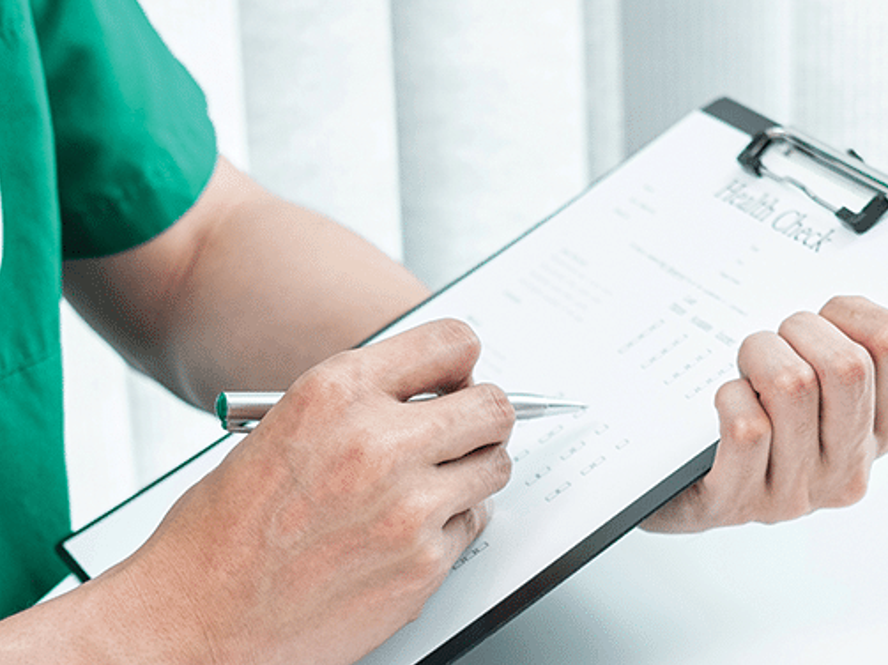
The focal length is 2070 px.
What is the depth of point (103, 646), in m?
0.67
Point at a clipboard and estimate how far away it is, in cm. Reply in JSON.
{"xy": [611, 328], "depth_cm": 75.3}
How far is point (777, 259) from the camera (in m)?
0.75
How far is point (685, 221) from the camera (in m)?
0.78
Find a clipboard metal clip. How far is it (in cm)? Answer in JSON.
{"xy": [834, 167], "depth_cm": 76.3}
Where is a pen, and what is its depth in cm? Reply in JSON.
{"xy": [264, 400], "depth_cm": 72.8}
